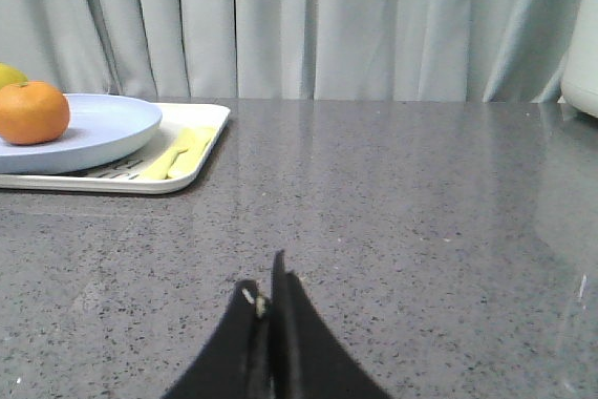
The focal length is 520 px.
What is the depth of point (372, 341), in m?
0.26
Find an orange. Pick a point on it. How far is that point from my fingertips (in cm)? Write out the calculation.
Where the fingertips would meet: pixel (272, 317), depth ≈ 11.7 cm
Orange: pixel (29, 113), depth ≈ 48.8 cm
Ahead = object depth - fingertip depth = 48.8 - 11.7 = 37.1 cm
Right of the fingertips ≈ -21.8 cm
Down from the fingertips ≈ -9.0 cm
Straight-line distance = √(ahead² + right² + down²) = √(37.1² + (-21.8)² + (-9.0)²) = 44.0 cm
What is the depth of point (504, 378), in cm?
23.3
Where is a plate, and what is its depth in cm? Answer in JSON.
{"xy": [109, 125], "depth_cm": 58.2}
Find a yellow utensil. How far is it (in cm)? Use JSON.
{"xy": [158, 169], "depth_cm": 45.7}
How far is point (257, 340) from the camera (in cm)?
8.6
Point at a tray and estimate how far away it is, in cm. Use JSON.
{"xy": [113, 177], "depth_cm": 45.0}
